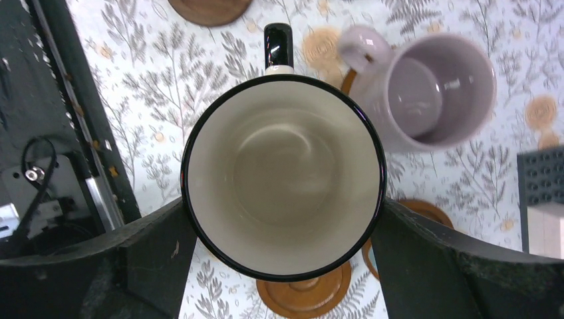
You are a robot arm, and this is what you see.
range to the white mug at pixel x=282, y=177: 5.7 inches
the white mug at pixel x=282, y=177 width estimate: 3.4 inches
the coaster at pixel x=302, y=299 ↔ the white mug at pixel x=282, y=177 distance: 9.7 inches
